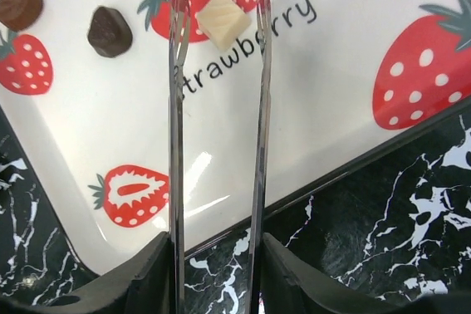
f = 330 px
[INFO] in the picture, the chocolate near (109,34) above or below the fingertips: above
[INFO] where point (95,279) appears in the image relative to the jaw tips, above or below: below
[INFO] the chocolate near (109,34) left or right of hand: left
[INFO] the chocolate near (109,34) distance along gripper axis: 5.9 in
